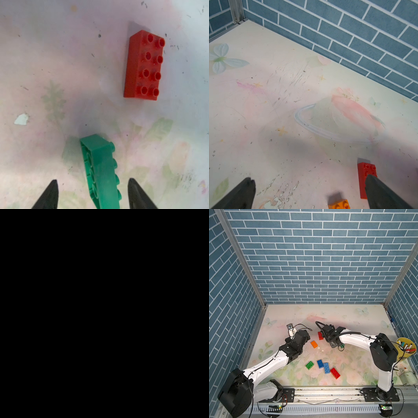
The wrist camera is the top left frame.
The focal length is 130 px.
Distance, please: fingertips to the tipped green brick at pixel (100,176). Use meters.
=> 0.021 meters away.
